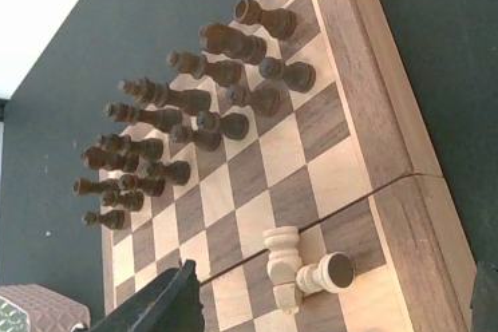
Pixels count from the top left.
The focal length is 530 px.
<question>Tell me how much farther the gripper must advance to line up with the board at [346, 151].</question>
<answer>13.5 centimeters</answer>
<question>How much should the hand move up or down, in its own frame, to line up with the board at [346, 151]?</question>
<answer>down by 4.8 centimeters</answer>
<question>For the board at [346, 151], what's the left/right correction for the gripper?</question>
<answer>right by 0.6 centimeters</answer>
